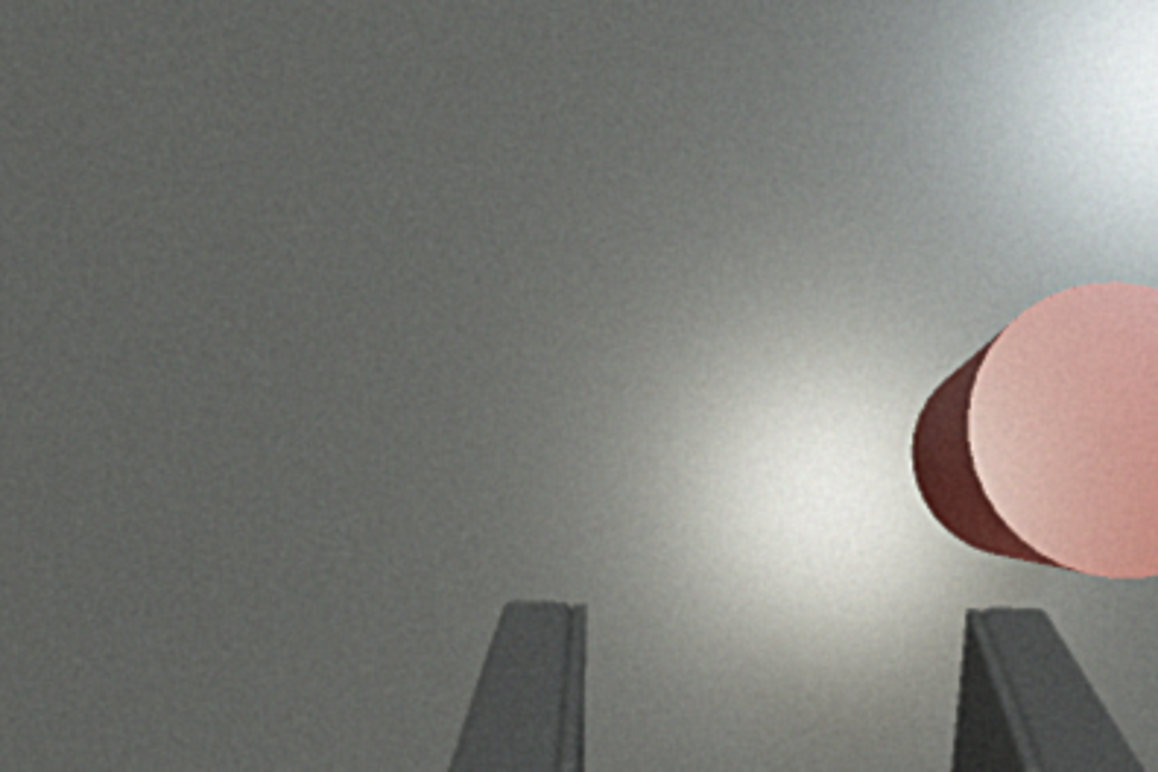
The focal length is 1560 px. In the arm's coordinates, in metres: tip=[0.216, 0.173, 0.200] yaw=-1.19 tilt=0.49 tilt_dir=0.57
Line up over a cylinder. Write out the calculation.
Cylinder: pixel (1098, 437)
Going straight down, the gripper lands at: (779, 615)
Error right in the image ~ 0.036 m
Error up in the image ~ 0.025 m
Image right, in the arm's axes = (cos(yaw), sin(yaw)) = (cos(-1.19), sin(-1.19)) = (0.372, -0.928)
Image up, in the arm's axes = (-sin(yaw), cos(yaw)) = (0.928, 0.372)
Move = error right * image right + error up * image up = 0.036 * (0.372, -0.928) + 0.025 * (0.928, 0.372) = (0.037, -0.024) m
New position = tip + move = (0.216, 0.173) + (0.037, -0.024) = (0.253, 0.149) m
Distance to move = sqrt(0.037**2 + (-0.024)**2) = 0.044 m
Lined up before the move (within 0.02 m)? 0.044 >= 0.02, so no
